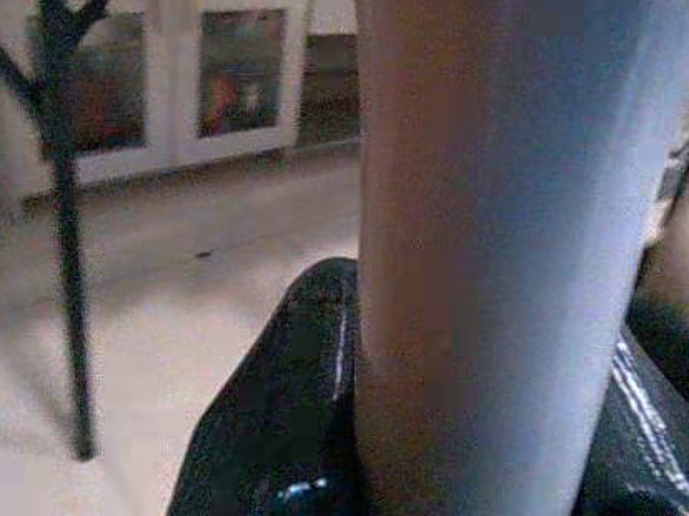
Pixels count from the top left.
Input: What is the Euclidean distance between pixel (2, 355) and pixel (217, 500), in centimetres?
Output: 106.3 centimetres
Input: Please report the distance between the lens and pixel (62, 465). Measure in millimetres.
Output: 882 millimetres
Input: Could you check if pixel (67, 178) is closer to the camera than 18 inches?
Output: No
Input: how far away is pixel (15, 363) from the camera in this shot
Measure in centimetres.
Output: 98.9 centimetres
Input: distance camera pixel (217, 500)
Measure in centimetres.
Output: 5.9 centimetres
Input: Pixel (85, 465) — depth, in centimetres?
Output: 88.6 centimetres
